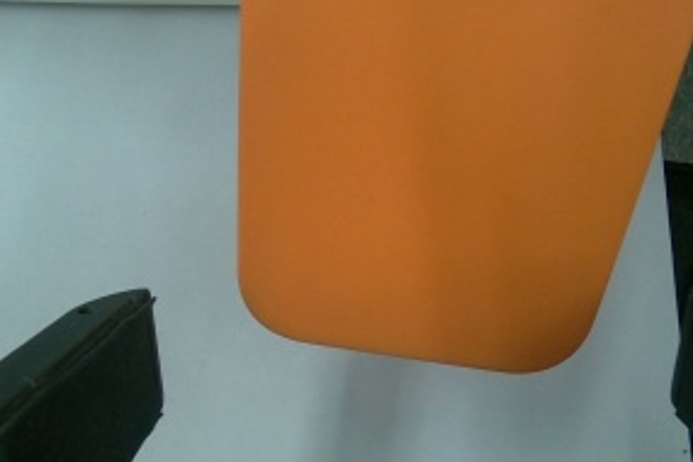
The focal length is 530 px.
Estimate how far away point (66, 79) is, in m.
0.237
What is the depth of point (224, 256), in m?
0.196
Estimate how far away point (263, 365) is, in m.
0.179
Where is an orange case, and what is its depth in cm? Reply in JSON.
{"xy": [455, 103], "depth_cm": 9.2}
